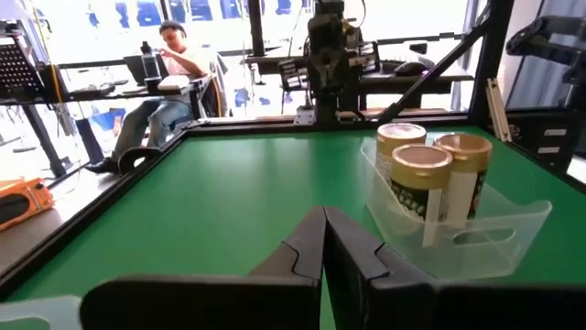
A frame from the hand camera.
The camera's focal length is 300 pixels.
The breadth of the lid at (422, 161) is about 5 cm.
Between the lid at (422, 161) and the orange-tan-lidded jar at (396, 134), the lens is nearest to the lid.
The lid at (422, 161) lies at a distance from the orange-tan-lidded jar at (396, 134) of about 7 cm.
